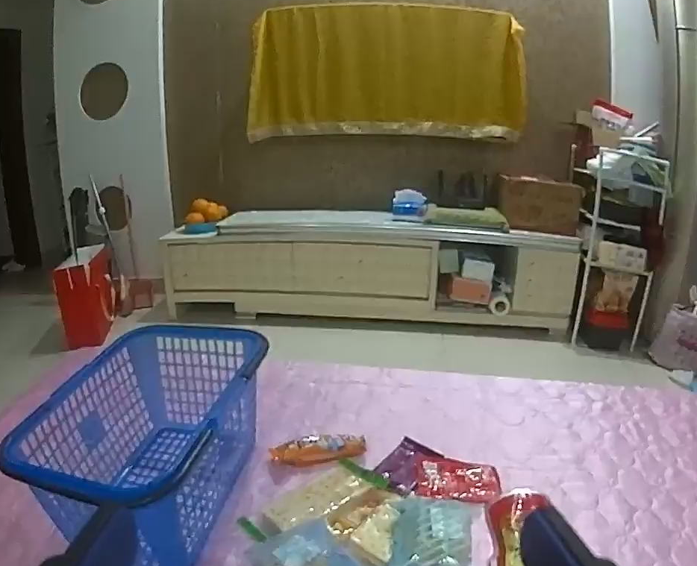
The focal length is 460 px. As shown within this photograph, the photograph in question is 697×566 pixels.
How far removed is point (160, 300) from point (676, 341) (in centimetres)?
236.3

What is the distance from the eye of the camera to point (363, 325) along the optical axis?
184.4 centimetres

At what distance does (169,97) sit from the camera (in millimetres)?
1983

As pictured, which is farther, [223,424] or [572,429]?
[572,429]

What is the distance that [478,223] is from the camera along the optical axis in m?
1.707

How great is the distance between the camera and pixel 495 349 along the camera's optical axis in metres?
1.665

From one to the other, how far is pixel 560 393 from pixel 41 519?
68.0 cm

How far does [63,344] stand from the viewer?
5.622 feet

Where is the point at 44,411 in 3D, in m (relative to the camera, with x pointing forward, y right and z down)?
(0.327, -0.270, 0.101)

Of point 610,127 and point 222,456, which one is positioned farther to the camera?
point 610,127

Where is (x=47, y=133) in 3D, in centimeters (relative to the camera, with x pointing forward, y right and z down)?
(284.6, -225.7, -129.1)

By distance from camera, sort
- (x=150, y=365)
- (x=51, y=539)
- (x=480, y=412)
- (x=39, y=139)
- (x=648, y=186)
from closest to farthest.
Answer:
(x=51, y=539)
(x=150, y=365)
(x=480, y=412)
(x=648, y=186)
(x=39, y=139)

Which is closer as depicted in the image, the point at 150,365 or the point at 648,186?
the point at 150,365

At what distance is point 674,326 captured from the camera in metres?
1.504

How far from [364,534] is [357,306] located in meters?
1.483

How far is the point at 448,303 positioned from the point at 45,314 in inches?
80.02

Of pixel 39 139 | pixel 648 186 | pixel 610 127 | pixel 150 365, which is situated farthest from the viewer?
pixel 39 139

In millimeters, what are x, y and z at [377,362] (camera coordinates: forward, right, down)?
(1561, 103, 275)

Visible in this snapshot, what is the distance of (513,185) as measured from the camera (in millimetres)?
1692

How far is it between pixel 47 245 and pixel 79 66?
5.799ft

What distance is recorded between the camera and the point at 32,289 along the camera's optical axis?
8.123 feet

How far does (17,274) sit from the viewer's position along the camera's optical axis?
2854 millimetres

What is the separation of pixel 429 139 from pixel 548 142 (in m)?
0.545
